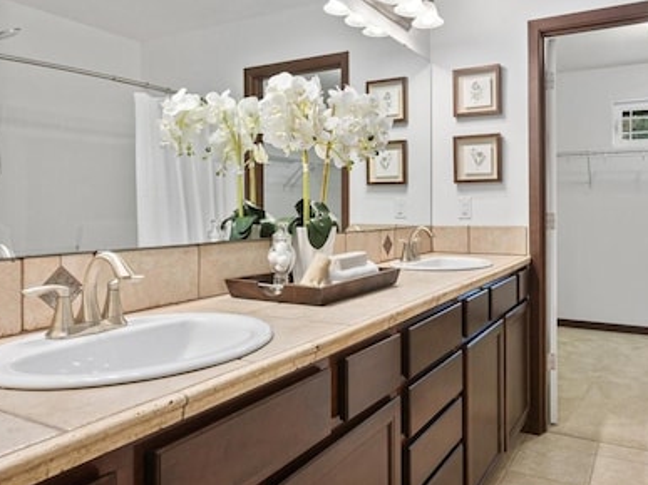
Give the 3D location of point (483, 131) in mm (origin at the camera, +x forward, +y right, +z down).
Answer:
(2645, 827, -578)

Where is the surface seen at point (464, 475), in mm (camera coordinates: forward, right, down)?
(1660, 447, 733)

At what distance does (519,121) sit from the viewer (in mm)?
2533

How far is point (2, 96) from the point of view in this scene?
1067 mm

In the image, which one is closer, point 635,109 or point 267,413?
point 267,413

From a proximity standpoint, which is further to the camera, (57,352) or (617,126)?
(617,126)

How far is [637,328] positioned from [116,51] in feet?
14.2

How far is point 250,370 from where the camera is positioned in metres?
0.78

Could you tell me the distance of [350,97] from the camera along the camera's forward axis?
1.60 metres

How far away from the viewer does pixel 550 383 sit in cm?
258

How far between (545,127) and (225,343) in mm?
2103

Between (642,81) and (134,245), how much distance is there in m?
4.22

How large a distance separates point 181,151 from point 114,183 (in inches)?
8.5

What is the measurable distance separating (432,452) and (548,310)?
1.46 metres

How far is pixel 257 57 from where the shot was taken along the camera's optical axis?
164 centimetres

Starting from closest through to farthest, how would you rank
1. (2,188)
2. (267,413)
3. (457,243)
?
(267,413)
(2,188)
(457,243)

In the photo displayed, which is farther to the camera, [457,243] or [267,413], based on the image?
[457,243]

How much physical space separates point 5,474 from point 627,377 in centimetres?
352

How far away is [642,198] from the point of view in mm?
4016

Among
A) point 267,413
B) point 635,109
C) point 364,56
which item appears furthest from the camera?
point 635,109

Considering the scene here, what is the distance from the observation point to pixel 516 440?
2.42 meters

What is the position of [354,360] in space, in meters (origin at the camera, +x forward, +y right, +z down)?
(1.05, 0.06, 0.23)

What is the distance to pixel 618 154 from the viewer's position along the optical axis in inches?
161
